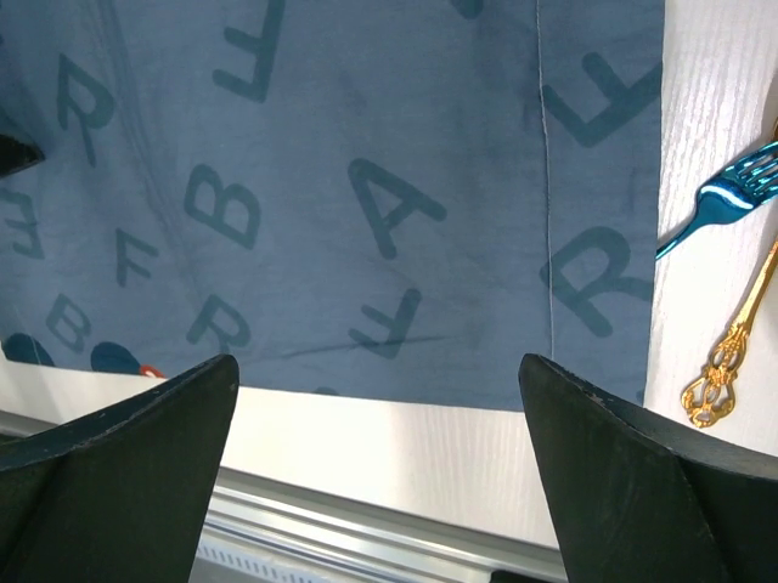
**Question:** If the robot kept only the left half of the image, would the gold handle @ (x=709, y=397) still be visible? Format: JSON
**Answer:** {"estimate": "no"}

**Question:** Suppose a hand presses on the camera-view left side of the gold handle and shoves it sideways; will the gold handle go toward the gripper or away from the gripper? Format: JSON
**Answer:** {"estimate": "away from the gripper"}

